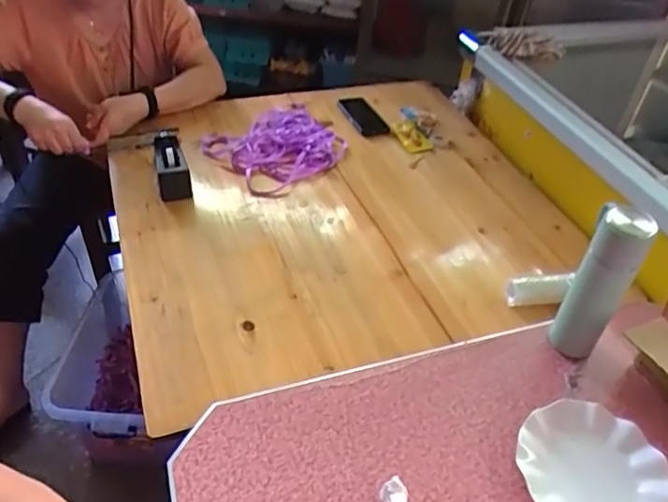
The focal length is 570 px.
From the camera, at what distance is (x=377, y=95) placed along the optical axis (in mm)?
1348

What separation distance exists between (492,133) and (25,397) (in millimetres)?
1376

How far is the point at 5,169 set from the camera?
2.18 metres

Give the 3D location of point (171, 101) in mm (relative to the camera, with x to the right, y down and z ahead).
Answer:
(-359, -330, 1264)

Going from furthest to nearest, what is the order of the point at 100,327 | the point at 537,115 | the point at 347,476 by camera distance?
1. the point at 100,327
2. the point at 537,115
3. the point at 347,476

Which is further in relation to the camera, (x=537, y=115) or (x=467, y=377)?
(x=537, y=115)

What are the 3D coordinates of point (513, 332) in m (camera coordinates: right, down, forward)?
(0.276, 0.126, 0.878)

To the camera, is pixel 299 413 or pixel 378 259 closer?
pixel 299 413

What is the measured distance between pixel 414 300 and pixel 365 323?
0.323 ft

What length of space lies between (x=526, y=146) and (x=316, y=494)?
0.86m

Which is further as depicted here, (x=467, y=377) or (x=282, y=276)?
(x=282, y=276)

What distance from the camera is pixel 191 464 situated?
2.279 feet

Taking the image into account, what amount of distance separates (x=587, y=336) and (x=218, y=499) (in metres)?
0.54

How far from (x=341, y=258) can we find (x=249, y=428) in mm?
350

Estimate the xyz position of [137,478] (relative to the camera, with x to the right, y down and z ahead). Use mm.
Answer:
(-463, 536, 1349)

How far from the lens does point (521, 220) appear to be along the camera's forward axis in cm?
109.1

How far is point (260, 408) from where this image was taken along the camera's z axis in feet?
2.48

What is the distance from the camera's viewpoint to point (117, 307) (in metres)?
1.60

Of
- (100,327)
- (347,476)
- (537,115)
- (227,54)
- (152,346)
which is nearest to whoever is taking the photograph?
(347,476)

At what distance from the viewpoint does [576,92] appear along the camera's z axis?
5.991ft

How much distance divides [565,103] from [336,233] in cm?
55.9

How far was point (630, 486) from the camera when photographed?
0.69 m

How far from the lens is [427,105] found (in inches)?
52.60
